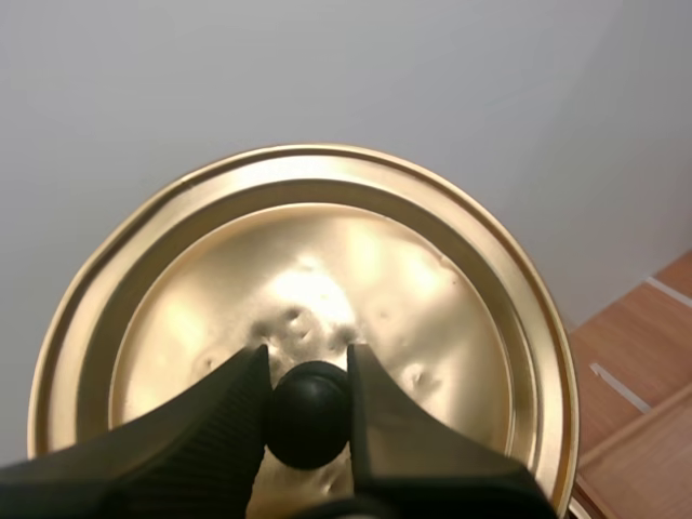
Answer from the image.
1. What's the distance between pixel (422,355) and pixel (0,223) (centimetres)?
roughly 30.2cm
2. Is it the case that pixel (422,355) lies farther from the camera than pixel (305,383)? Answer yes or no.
yes
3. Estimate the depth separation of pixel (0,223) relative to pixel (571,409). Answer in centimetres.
roughly 14.9cm
